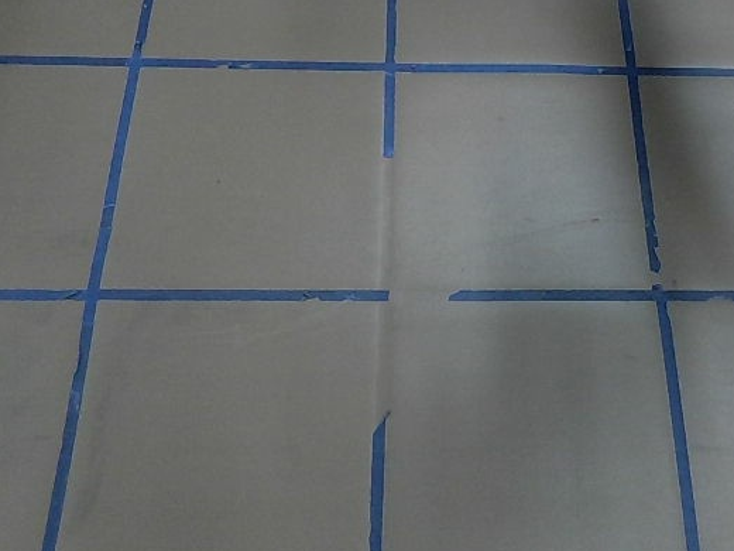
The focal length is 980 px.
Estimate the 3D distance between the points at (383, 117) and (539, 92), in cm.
15.5
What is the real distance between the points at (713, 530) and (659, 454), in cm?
6.9
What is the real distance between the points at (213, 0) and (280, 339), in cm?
36.8
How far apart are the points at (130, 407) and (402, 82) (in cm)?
38.2
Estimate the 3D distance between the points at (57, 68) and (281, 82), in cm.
21.6
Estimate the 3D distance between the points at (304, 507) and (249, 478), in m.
0.05
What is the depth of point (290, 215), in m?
0.89
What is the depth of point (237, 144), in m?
0.92
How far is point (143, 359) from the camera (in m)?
0.82
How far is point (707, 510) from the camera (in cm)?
77.4
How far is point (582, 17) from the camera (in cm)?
101.2
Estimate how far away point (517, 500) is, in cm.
77.1
